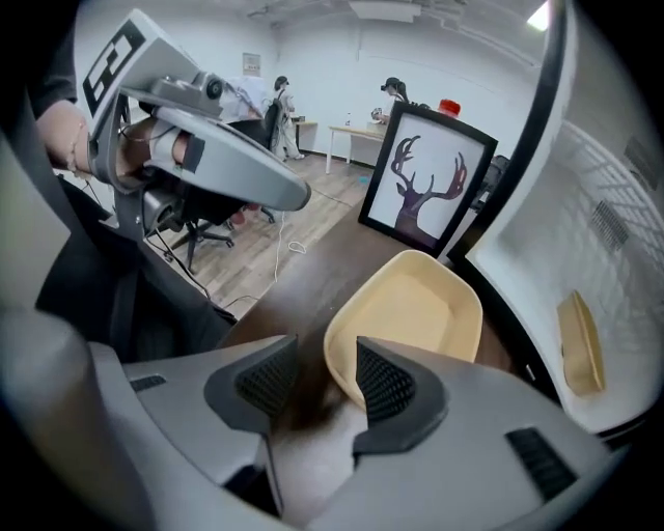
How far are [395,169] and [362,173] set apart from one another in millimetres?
2946

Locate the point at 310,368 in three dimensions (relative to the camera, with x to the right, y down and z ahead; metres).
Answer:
(-0.017, 0.098, 0.126)

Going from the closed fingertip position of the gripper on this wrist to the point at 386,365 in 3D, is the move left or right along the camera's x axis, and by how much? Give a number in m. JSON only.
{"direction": "right", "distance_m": 0.036}

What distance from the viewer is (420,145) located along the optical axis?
0.173m

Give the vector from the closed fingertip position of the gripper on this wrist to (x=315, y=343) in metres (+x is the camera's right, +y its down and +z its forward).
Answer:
(-0.006, 0.027, 0.035)

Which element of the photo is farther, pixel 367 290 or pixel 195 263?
pixel 195 263

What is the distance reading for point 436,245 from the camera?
22.8cm

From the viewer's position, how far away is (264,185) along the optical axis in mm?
82

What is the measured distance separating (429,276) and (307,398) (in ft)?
0.624

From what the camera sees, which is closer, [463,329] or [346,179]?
[463,329]

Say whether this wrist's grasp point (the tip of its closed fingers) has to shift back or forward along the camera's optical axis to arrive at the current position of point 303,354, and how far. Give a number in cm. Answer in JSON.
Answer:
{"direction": "forward", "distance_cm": 2.7}

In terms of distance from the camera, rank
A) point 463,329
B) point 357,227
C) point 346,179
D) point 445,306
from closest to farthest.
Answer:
point 463,329 < point 445,306 < point 357,227 < point 346,179

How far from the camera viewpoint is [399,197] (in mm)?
225

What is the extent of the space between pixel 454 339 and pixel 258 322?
0.209 metres

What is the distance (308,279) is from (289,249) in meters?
1.126

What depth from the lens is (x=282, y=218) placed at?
1531 millimetres

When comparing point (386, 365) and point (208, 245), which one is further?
point (208, 245)

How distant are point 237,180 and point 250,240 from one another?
54.19 inches

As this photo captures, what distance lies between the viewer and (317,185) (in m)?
2.132

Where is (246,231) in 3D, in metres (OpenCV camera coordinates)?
(-0.770, -0.274, 1.349)

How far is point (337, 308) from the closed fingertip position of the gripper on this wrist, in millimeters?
64

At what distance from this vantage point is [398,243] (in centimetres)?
25.5

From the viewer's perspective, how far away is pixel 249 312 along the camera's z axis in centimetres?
15.3

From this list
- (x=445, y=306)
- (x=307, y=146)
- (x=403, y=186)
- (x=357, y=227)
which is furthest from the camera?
(x=307, y=146)

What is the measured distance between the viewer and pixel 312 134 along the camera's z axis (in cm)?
296.1

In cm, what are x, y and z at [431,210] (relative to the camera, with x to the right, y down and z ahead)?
(15.5, -7.8, 20.9)

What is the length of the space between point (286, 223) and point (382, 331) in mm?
1476
